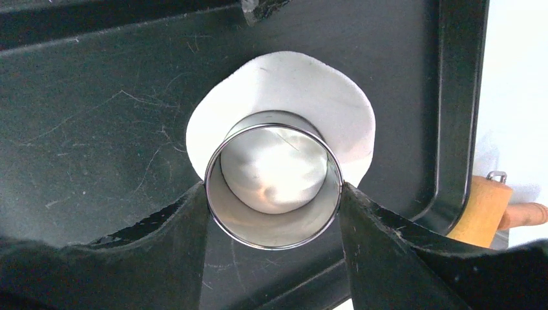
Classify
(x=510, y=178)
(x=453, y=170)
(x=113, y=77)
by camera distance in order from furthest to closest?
1. (x=510, y=178)
2. (x=453, y=170)
3. (x=113, y=77)

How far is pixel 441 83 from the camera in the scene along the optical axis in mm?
229

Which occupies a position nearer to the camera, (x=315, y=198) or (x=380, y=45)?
(x=315, y=198)

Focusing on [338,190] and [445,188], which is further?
[445,188]

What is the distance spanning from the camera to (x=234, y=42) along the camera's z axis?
15.2cm

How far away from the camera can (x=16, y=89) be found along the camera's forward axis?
0.119 meters

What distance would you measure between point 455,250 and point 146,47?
0.147 metres

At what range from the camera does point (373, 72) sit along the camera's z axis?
0.648 ft

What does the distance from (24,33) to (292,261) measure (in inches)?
8.17

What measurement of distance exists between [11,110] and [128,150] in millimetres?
48

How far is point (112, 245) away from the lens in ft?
0.221

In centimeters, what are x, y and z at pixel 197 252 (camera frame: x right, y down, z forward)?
(-3.2, 3.9, 11.3)

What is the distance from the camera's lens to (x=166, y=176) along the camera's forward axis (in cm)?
15.8

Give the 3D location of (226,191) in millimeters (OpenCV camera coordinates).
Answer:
(-28, 20, 156)

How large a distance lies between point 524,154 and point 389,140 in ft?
0.758

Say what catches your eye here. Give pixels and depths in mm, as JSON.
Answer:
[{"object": "cup", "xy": [271, 236], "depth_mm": 151}, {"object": "tray", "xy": [97, 116], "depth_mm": 135}, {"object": "roller", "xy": [488, 210], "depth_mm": 261}, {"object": "dough", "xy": [304, 90], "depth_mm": 150}]

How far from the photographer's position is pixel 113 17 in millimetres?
125

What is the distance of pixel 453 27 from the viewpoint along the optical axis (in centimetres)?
20.6
